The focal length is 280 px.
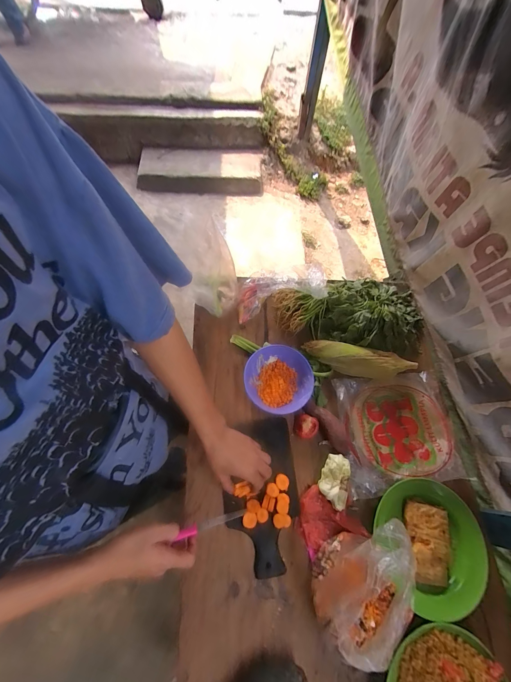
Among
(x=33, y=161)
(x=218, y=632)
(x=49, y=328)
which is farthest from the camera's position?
(x=218, y=632)

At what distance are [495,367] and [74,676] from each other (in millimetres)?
1853

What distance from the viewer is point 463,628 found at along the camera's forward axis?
50.5 centimetres

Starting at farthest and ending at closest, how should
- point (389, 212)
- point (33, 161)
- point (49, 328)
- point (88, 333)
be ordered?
point (389, 212)
point (88, 333)
point (49, 328)
point (33, 161)

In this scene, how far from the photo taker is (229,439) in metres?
0.483

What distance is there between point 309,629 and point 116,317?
60.4 centimetres

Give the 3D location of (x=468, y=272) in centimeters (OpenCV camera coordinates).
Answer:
(60.4, -19.4, 80.9)

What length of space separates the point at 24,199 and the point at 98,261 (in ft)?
0.253

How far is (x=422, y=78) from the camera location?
876 millimetres

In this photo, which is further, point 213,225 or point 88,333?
point 213,225

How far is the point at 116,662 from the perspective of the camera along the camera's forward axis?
1.125 m

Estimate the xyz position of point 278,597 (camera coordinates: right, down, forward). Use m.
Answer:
(0.040, 0.453, 0.503)

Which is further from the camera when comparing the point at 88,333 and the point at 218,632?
the point at 218,632

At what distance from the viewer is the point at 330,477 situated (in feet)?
1.826

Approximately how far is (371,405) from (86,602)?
1.418 m

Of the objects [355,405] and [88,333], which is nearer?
[88,333]

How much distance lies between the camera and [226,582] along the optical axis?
0.493 metres

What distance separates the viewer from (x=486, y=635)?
528mm

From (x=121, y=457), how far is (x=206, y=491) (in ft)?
0.718

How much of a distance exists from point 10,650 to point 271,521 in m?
1.508

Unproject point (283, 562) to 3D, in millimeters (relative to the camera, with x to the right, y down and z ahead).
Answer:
(51, 400, 515)

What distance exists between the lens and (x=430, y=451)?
0.629 meters

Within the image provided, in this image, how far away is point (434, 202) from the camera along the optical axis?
2.871ft
